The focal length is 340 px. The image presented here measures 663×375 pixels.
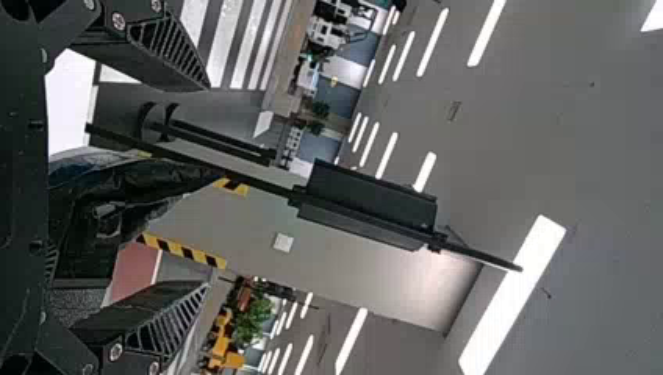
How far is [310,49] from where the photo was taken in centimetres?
810.1

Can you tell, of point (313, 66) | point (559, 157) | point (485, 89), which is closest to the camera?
point (559, 157)

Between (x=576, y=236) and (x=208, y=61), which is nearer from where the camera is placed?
(x=576, y=236)

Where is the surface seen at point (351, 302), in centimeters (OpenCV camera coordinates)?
(14.2, 88.9, 256.8)

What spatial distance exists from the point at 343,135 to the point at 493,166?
20.582ft

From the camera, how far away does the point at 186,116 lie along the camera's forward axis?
2.824m

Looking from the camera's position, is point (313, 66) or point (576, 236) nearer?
point (576, 236)

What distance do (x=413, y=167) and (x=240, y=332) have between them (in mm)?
5039

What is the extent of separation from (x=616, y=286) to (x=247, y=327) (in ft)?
22.207

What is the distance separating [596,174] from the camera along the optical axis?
1852 millimetres

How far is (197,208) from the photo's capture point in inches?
92.48

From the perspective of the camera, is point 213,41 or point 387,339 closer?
point 213,41

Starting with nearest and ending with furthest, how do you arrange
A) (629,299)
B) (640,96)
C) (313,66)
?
(629,299)
(640,96)
(313,66)

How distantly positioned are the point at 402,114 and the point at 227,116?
349.5cm

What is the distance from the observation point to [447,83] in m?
4.521

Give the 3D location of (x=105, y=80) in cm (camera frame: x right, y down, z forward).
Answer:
(-112.3, -52.3, 166.2)

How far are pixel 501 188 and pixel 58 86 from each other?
2778 mm

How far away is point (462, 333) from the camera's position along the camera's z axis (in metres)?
2.531

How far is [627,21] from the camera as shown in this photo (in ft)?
6.506

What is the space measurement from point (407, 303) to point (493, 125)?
1.770m

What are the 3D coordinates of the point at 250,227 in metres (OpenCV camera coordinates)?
(-0.576, 0.296, 2.400)

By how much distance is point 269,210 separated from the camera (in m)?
2.375

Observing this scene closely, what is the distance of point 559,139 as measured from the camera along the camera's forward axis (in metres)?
2.213
